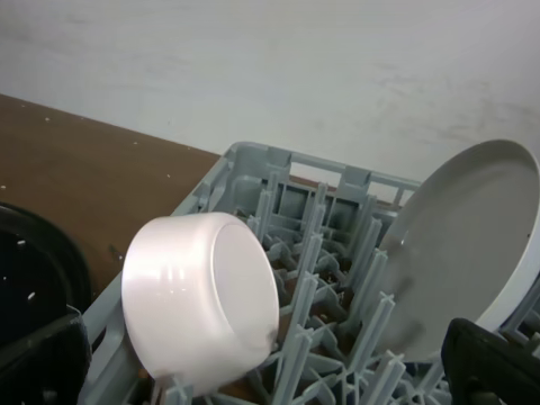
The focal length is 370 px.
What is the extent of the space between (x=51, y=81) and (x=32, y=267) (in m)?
0.505

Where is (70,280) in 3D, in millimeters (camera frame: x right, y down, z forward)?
(-176, 69, 315)

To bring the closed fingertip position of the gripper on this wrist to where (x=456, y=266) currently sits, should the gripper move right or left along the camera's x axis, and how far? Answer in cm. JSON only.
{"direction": "right", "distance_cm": 13.7}

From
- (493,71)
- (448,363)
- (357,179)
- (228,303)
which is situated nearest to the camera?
(448,363)

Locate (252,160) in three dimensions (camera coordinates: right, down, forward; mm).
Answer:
(-22, -51, 443)

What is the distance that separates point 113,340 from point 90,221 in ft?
0.821

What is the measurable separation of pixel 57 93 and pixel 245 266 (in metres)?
0.659

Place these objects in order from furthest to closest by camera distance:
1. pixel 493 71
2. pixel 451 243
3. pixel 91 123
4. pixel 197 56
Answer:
pixel 91 123 → pixel 197 56 → pixel 493 71 → pixel 451 243

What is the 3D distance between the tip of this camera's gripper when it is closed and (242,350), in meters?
0.113

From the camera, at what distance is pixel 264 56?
57.1cm

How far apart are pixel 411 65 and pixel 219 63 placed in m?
0.293

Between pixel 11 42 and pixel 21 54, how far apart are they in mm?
27

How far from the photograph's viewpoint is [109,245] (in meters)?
0.381

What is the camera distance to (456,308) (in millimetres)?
243

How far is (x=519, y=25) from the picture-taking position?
476 millimetres

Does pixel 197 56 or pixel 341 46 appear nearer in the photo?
pixel 341 46

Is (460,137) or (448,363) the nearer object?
(448,363)

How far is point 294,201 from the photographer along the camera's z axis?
46.1 centimetres

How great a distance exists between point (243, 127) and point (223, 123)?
1.47 inches

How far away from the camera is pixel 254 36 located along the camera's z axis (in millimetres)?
561

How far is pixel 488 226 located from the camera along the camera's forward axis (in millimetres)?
246

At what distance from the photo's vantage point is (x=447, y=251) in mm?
285

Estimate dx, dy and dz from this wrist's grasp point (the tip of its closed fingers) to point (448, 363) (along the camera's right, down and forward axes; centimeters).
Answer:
(4.8, 0.7, -0.1)

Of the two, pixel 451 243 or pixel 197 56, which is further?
pixel 197 56

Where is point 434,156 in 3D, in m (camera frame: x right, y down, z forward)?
(0.255, -0.071, 0.570)

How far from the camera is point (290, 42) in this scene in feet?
1.811

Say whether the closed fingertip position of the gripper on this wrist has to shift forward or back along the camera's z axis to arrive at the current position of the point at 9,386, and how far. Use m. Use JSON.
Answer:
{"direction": "back", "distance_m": 0.029}
